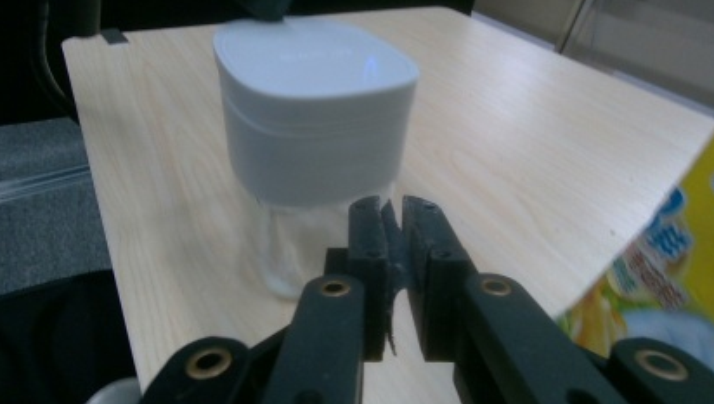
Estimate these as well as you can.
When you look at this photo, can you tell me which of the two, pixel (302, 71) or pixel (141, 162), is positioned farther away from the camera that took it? pixel (141, 162)
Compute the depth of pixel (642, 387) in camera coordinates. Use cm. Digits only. 5.0
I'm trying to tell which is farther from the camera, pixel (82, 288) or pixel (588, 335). pixel (82, 288)
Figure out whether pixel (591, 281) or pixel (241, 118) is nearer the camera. pixel (241, 118)
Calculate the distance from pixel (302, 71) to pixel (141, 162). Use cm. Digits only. 19.3
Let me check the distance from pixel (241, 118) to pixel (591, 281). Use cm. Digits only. 22.1
